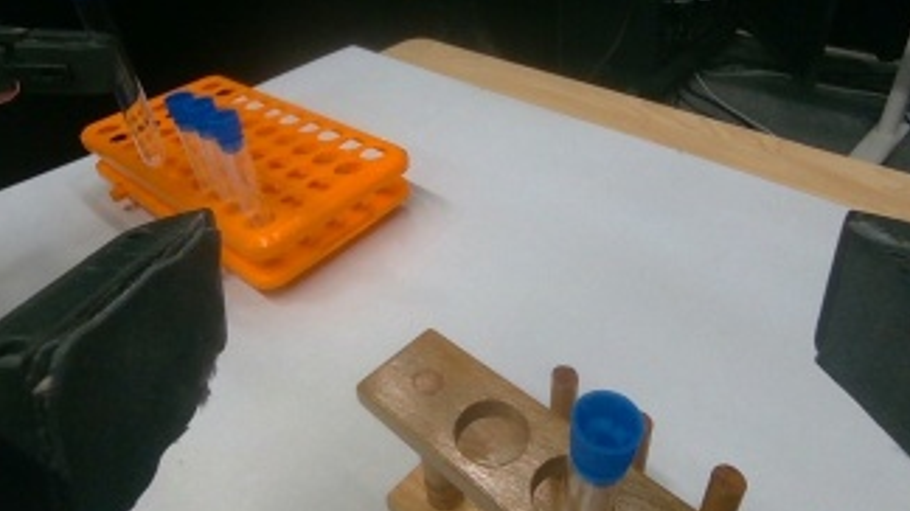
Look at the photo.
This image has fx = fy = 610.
Is the blue cap at (605, 419) more than 35 mm wide, edge to edge?
(A) No (B) Yes
=> A
Need the closer of the orange rack at (332, 169) and the blue cap at (605, 419) to the camera.
(A) the orange rack (B) the blue cap
=> B
